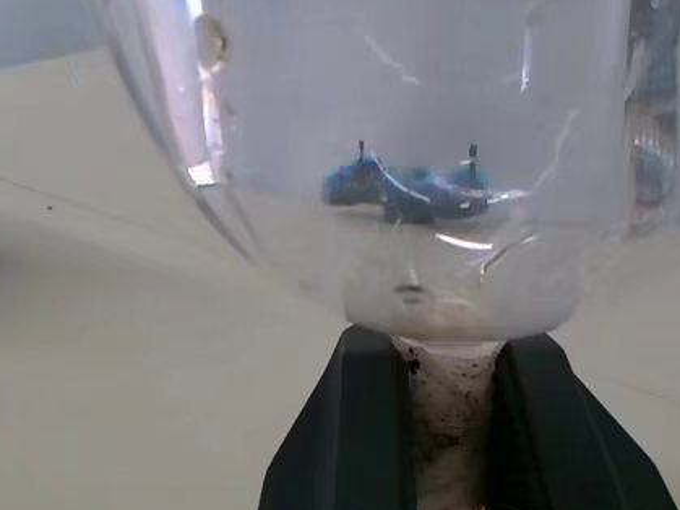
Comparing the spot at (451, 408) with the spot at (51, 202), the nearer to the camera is the spot at (451, 408).
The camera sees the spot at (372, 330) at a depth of 76 millimeters.
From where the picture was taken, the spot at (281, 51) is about 74 millimeters away.
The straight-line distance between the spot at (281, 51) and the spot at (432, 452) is 51 millimeters.
